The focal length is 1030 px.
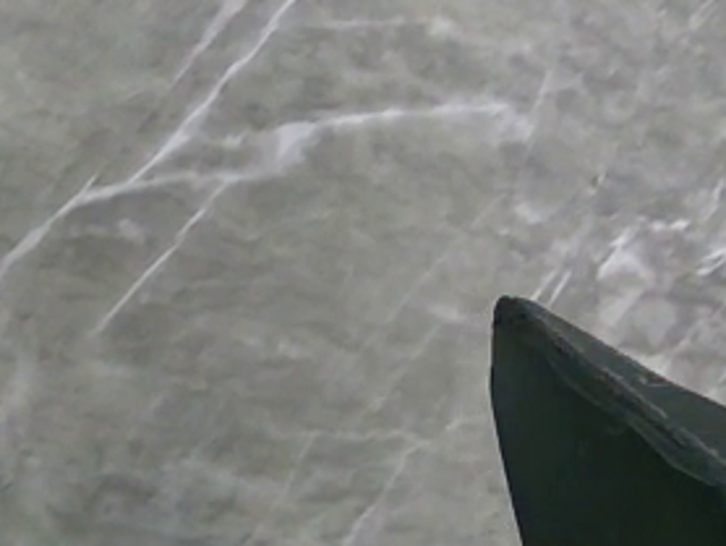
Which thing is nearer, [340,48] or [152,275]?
[152,275]

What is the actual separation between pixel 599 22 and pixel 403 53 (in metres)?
0.08

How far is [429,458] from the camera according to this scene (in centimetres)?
33.2

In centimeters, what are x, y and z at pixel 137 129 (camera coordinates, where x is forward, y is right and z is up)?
(27.6, -6.3, 4.0)

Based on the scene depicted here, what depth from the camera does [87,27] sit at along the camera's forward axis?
26.7cm

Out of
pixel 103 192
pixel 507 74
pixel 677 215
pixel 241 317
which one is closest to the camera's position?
pixel 103 192

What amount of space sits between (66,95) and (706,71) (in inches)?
9.54

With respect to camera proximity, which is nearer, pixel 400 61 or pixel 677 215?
pixel 400 61

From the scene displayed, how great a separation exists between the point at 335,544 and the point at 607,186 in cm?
15.4

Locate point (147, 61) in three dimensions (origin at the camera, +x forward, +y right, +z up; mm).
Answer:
(276, -60, 59)

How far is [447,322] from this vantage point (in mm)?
334

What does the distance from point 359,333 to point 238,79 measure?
8.5 centimetres

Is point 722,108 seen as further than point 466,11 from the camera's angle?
Yes

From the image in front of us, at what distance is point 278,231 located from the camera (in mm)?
300

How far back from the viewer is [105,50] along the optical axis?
0.27 metres

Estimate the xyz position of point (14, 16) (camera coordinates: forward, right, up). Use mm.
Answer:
(256, -92, 67)

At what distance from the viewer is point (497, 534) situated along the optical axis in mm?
348

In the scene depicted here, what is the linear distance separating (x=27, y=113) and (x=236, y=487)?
0.398 feet

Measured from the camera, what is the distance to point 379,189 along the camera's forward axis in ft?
1.04

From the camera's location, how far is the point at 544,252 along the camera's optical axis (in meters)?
0.35

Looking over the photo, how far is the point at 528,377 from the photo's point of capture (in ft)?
0.44

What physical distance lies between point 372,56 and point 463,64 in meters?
0.04

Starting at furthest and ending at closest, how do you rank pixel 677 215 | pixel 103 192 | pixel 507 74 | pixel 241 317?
pixel 677 215 → pixel 507 74 → pixel 241 317 → pixel 103 192
